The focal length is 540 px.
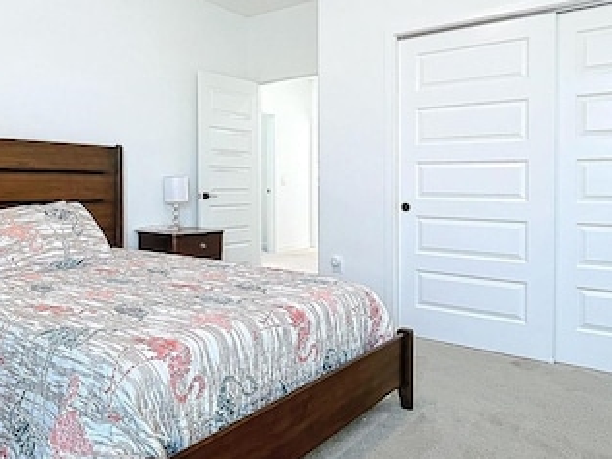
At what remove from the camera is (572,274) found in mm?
3485

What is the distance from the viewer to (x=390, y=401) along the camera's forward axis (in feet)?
9.19

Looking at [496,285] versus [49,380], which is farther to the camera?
[496,285]

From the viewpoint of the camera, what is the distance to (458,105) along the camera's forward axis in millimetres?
3722

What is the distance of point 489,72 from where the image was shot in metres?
3.61

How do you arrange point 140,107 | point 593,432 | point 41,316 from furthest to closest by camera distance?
point 140,107 > point 593,432 > point 41,316

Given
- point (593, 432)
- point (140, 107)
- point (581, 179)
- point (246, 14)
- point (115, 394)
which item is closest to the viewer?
point (115, 394)

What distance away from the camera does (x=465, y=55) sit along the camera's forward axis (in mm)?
3664

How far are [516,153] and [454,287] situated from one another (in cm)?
96

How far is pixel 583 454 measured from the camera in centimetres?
240

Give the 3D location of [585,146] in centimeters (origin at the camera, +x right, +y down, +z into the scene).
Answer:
(157, -50, 337)

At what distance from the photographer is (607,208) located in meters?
3.36

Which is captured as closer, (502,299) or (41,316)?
(41,316)

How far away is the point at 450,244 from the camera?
3851 millimetres

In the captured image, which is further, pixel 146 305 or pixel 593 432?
pixel 593 432

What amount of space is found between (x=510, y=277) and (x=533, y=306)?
8.1 inches

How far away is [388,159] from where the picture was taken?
392 centimetres

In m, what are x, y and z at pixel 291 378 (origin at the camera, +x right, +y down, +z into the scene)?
(-0.07, 0.52, 1.97)

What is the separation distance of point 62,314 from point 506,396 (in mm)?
2221

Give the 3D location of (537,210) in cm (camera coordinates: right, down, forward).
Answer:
(135, -14, 352)

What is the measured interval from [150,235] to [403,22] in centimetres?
241

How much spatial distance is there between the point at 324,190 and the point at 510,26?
1.64 m

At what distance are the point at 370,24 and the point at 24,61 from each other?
2.44 m
